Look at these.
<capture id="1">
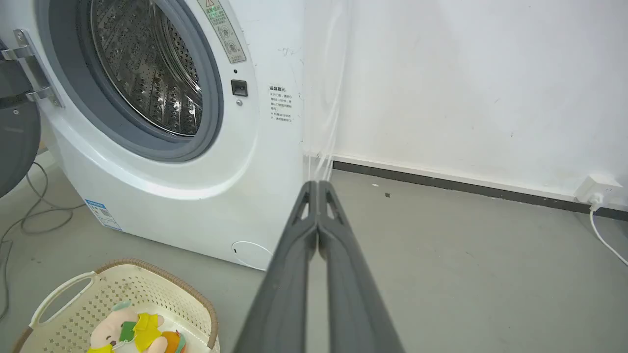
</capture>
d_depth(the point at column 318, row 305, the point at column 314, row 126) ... 13 cm.
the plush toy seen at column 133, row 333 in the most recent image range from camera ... 40 cm.
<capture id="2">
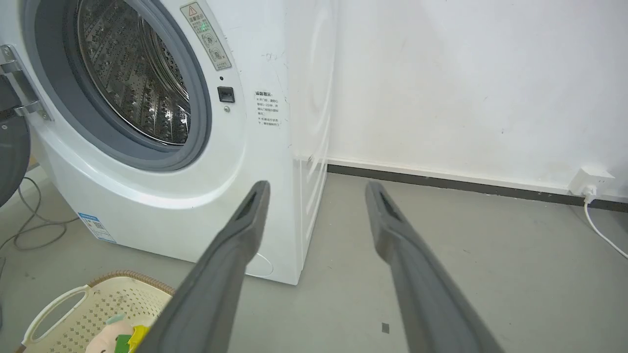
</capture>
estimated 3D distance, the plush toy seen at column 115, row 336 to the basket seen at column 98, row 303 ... 13 cm.
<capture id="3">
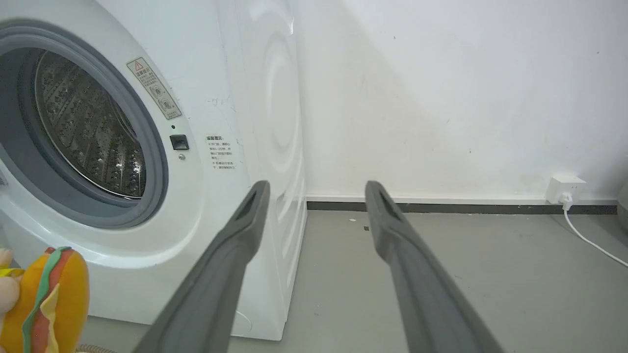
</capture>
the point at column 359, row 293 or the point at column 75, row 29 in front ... The point at column 75, row 29.
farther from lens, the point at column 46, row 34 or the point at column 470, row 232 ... The point at column 470, row 232.
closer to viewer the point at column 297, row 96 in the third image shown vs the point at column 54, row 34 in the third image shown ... The point at column 54, row 34 in the third image shown.
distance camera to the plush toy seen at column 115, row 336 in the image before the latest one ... 39 cm.
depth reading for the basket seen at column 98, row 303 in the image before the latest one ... 47 cm.
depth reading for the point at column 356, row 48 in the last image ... 70 cm.
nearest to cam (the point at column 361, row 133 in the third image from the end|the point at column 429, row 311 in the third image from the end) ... The point at column 429, row 311 in the third image from the end.
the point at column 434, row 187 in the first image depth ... 92 cm.
